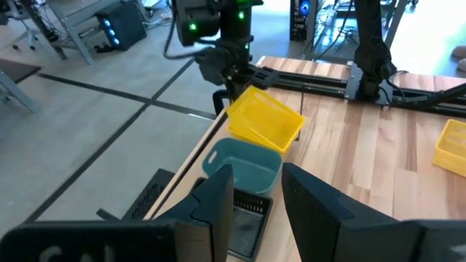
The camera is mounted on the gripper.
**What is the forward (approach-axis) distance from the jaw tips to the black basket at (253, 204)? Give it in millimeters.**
288

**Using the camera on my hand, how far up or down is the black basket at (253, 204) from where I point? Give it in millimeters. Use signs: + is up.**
-231

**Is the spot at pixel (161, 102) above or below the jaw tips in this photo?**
above

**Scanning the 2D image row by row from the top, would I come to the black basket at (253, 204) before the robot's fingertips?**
no

